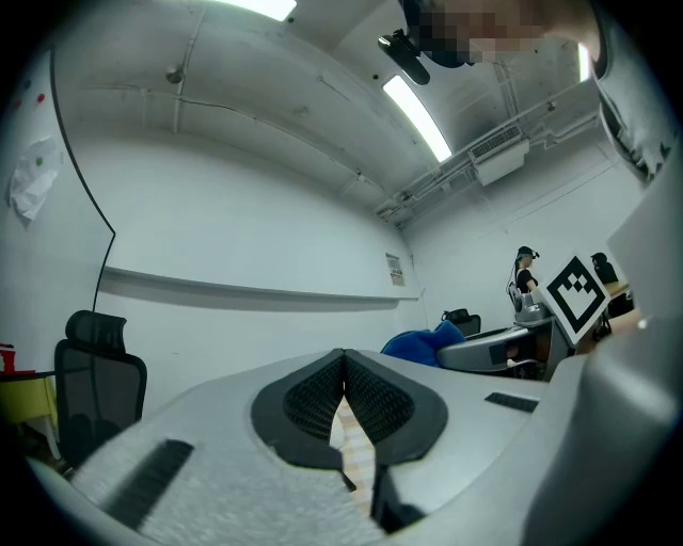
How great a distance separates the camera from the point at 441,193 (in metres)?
2.849

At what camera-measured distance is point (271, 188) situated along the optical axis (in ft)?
5.286

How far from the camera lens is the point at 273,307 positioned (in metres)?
1.326

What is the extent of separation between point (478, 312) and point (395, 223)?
243.0cm

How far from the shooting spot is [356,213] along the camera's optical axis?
258.6 centimetres

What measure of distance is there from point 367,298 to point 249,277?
54.27 inches

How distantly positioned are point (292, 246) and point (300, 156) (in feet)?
4.329

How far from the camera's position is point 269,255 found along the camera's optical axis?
1327 mm

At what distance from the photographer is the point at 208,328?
929 mm

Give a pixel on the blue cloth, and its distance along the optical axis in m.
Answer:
(422, 342), 0.162 m

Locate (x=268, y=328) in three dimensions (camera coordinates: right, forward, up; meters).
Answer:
(-0.604, 1.221, -0.484)

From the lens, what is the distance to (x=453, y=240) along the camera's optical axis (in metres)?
2.608

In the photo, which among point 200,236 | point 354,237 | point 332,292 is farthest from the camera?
point 354,237

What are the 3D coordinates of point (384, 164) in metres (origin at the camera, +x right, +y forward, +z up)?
(0.683, 2.231, 1.680)

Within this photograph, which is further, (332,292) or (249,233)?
(332,292)

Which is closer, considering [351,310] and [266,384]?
[266,384]

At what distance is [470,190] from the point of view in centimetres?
237.9

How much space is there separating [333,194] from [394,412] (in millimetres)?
2634
